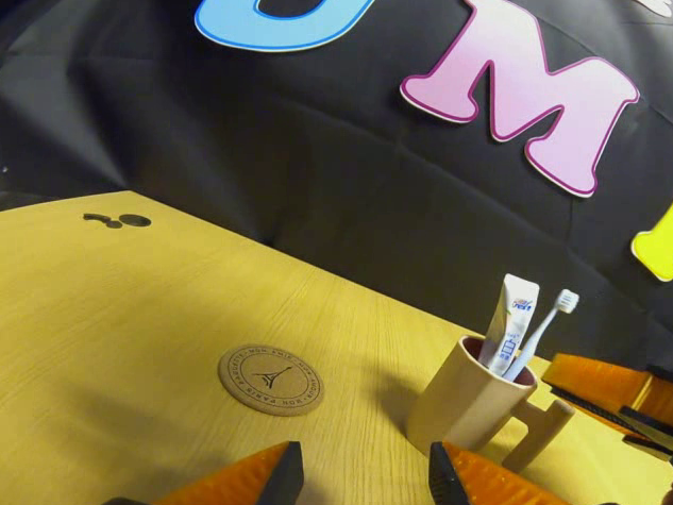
Q1. distance from camera to the spot at pixel x=300, y=267?
A1. 22.4in

Q2. At what distance from the camera does the spot at pixel x=212, y=295 appear?
A2. 14.4in

Q3. Relative to the camera, is the spot at pixel x=134, y=444 nearer than the spot at pixel x=579, y=73?
A3. yes

